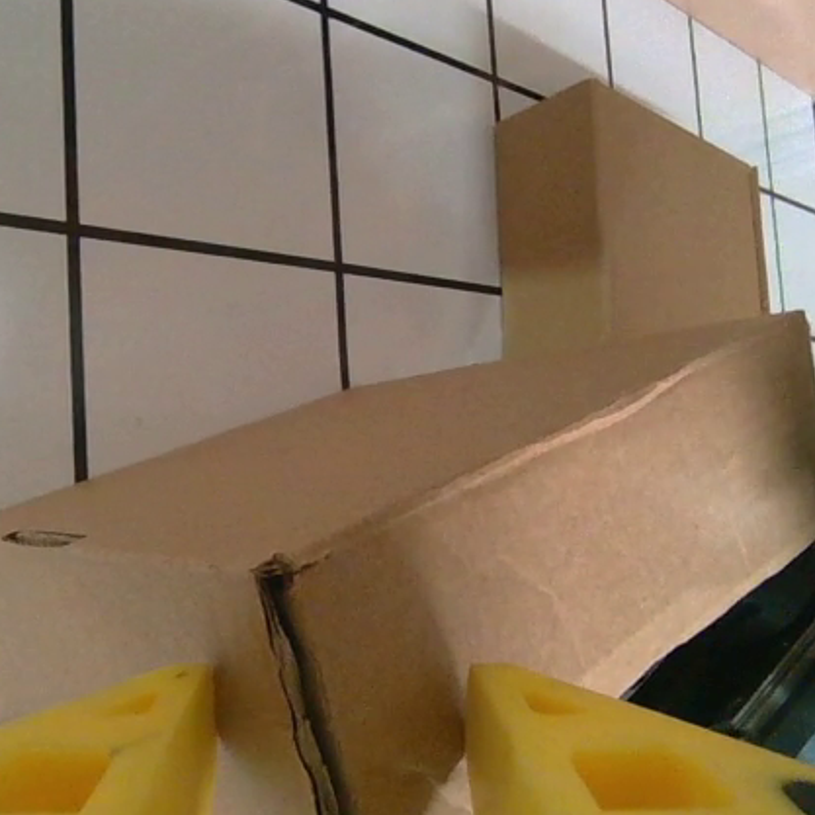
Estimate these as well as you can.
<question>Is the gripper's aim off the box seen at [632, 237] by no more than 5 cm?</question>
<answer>Nope</answer>
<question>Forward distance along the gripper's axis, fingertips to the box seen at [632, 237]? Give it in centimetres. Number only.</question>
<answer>25.1</answer>
